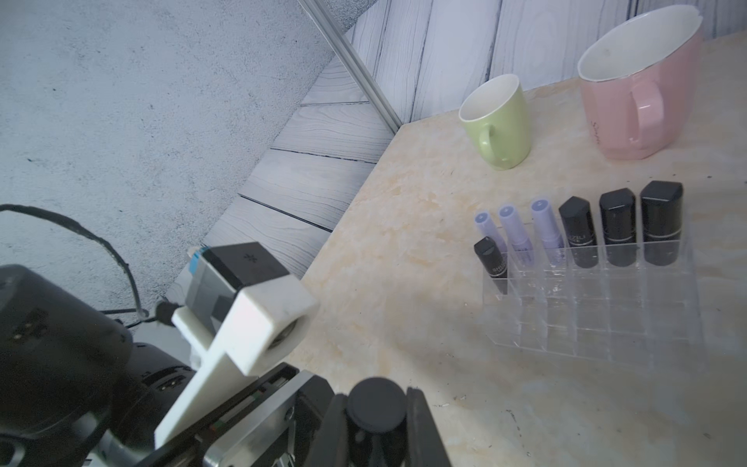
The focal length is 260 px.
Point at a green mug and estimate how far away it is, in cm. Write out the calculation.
Position in the image: (499, 121)
Edge pixels: (481, 85), (523, 160)
Span in pixels = √((523 − 481)² + (160 − 85)²) = 86 px
True span ≈ 12.1 cm
Distance = focal length × true span / span in pixels = 260 × 12.1 / 86 = 36.6 cm
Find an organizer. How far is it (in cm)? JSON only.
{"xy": [586, 319], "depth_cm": 24.4}
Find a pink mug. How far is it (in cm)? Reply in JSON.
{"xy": [634, 101], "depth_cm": 22.7}
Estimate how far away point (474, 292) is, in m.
0.331
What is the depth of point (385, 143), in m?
0.755
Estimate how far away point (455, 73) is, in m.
0.551
